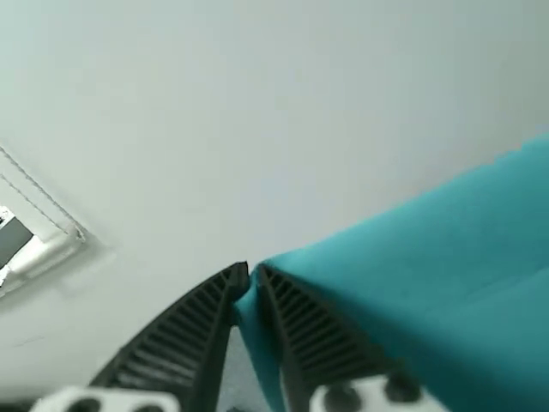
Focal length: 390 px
Is the point at 146,165 more than 80 centimeters from where the picture was taken? (yes/no)
no
What's the 3D distance the point at 47,147 to the point at 413,144 (centimeters)?
50.9 centimeters
Please tell me the depth of the point at 206,168 as seen from the camera. I need it in centimeters.
55.5 centimeters
need distance the point at 177,383 to the point at 146,165
I need it in centimeters.
50.4 centimeters
Q: distance between the point at 190,67 and the point at 206,168 (centimeters)?
13.8 centimeters
Estimate the camera's range to the point at 413,144. I need it in centimeters.
54.6 centimeters
The point at 177,383 is how far from the camera (centimeters)?
8.1 centimeters
